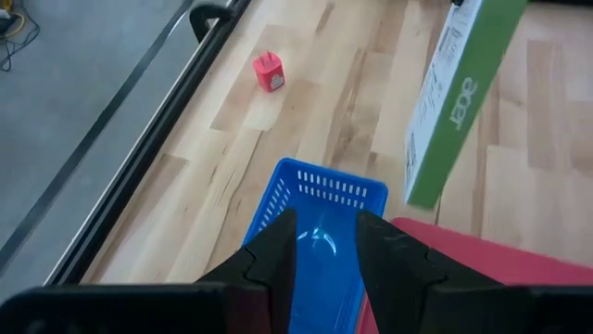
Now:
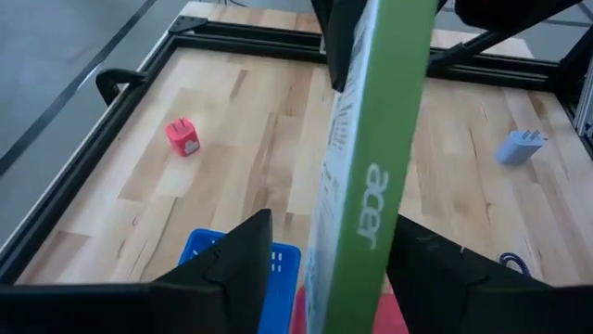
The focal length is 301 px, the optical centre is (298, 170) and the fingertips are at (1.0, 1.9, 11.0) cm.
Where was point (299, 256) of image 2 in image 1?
[386, 192]
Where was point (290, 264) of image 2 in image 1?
[375, 200]
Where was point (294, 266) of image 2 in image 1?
[379, 202]
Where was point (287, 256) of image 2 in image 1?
[372, 192]
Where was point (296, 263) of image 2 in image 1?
[382, 199]
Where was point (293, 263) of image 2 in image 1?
[379, 199]
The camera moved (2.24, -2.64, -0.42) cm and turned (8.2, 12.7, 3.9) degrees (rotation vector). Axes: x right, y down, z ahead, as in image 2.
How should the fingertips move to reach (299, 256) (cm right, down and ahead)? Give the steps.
In image 1: (386, 192)
Lens distortion: small
Without the rotation = (386, 192) rotated by (-8.2, -12.7, -3.9) degrees = (321, 231)
Parallax in y = 231 - 256 = -25 px
Pixels from centre = 231 - 170 = 61 px
Depth = (focal length × move down - pixels from centre × move ahead) / parallax = (301 × (-2.64) - 61 × (-0.42)) / (-25) = (-794.64 - (-25.62)) / (-25) = -769.02 / (-25) = 30.8 cm
Right of the camera = (x - centre x) × depth / focal length = (299 - 298) × 30.8 / 301 = 0.1 cm
Down from the camera = (y - centre y) × depth / focal length = (256 - 170) × 30.8 / 301 = 8.8 cm
Offset = (right, down, depth) - fingertips = (0.1, 8.8, 30.8) - (1.0, 1.9, 11.0) = (-0.9, 6.9, 19.8) cm
Between the fingers? no
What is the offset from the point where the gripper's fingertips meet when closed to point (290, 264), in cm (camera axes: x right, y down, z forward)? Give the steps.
In image 1: (375, 200)
Lens distortion: small
Without the rotation = (375, 200) rotated by (-8.2, -12.7, -3.9) degrees = (311, 240)
Parallax in y = 240 - 264 = -24 px
Pixels from centre = 240 - 170 = 70 px
Depth = (focal length × move down - pixels from centre × move ahead) / parallax = (301 × (-2.64) - 70 × (-0.42)) / (-24) = (-794.64 - (-29.4)) / (-24) = -765.24 / (-24) = 31.9 cm
Right of the camera = (x - centre x) × depth / focal length = (290 - 298) × 31.9 / 301 = -0.8 cm
Down from the camera = (y - centre y) × depth / focal length = (264 - 170) × 31.9 / 301 = 10.0 cm
Offset = (right, down, depth) - fingertips = (-0.8, 10.0, 31.9) - (1.0, 1.9, 11.0) = (-1.8, 8.1, 20.9) cm
Between the fingers? no
